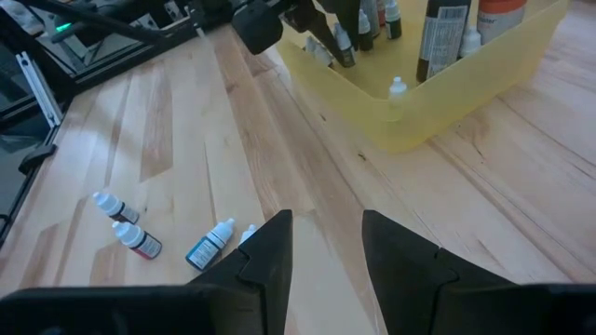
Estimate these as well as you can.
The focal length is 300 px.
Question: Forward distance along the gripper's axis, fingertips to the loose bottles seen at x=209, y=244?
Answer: about 4.4in

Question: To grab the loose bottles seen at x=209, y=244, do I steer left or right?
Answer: left

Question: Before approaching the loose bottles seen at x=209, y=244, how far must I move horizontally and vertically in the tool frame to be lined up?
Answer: 3.3in left and 3.4in down

